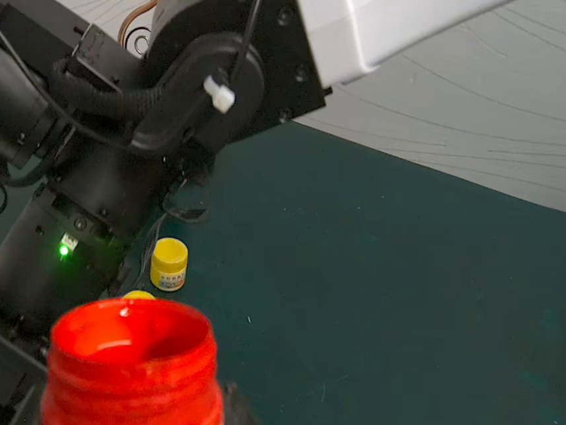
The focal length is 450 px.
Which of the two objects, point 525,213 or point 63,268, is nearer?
point 63,268

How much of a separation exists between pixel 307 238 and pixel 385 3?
36.6cm

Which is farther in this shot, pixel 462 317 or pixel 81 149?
pixel 462 317

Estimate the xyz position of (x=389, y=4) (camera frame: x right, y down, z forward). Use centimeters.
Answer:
(3.4, -6.7, 16.5)

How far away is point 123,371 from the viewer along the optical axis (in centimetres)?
6.6

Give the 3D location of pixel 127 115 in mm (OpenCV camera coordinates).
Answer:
(-60, -35, 165)

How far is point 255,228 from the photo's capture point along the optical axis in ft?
1.69

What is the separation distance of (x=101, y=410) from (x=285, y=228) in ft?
1.52

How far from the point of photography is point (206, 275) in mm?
438

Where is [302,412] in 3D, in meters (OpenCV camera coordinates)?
(0.009, 0.134, 0.359)

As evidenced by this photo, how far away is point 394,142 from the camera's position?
742mm

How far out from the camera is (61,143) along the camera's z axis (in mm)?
166

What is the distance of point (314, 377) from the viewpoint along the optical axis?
1.265ft

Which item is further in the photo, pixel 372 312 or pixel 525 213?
pixel 525 213

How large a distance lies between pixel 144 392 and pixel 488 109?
69.0 cm

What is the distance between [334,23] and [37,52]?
111mm

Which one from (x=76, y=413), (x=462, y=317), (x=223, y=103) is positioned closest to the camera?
(x=76, y=413)

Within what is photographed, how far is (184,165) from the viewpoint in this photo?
18.4 centimetres

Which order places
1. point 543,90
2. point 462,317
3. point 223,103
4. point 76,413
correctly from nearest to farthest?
point 76,413 < point 223,103 < point 462,317 < point 543,90

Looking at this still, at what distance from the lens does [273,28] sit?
0.16 meters

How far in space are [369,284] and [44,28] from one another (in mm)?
396

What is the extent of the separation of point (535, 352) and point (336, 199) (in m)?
0.22

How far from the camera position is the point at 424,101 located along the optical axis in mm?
704
